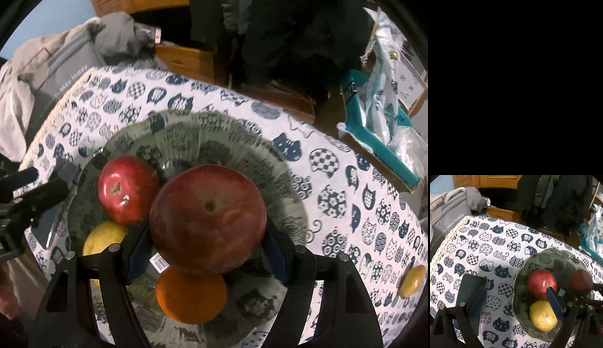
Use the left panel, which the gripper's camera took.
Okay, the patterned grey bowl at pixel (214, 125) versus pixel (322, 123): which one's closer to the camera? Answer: the patterned grey bowl at pixel (214, 125)
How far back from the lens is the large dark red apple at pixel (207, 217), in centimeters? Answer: 8.2 centimeters
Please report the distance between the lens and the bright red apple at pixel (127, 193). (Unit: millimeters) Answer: 134 millimeters
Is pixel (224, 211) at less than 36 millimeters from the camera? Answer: no
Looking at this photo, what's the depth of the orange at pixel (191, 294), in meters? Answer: 0.099 meters
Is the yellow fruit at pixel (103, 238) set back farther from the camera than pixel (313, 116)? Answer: no
